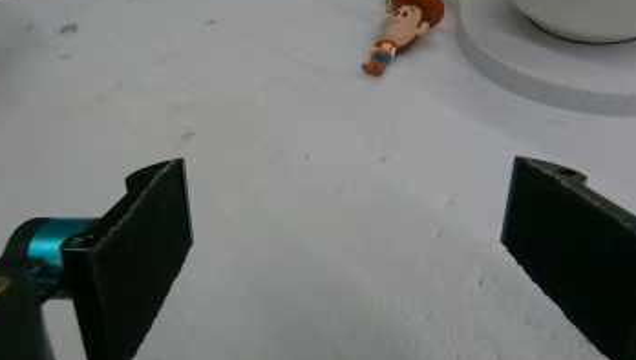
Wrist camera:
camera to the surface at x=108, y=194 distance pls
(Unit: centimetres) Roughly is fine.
23 centimetres
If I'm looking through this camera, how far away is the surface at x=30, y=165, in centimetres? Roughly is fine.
25 centimetres
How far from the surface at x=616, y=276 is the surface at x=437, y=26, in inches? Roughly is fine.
10 inches
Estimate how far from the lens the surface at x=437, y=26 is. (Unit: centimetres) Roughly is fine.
29 centimetres
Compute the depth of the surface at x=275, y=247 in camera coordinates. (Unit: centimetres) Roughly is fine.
19 centimetres
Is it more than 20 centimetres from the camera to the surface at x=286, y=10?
yes
